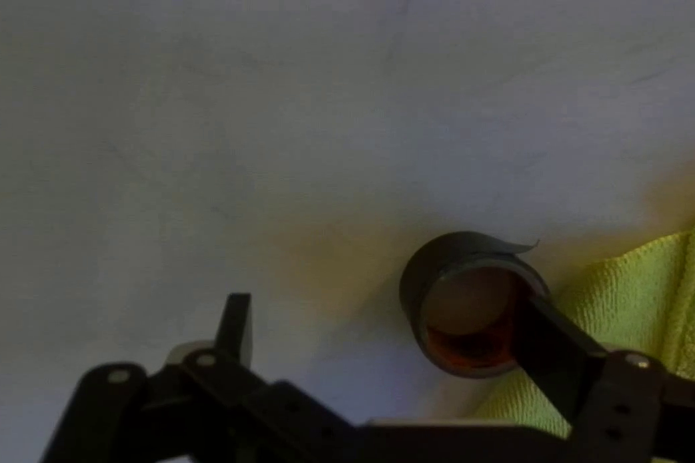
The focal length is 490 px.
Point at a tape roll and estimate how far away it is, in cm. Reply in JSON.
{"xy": [451, 324], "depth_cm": 19.5}
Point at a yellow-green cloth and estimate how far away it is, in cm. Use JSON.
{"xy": [640, 299], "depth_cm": 18.2}
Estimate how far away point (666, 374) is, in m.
0.111
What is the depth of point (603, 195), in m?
0.179
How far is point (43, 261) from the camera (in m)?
0.197
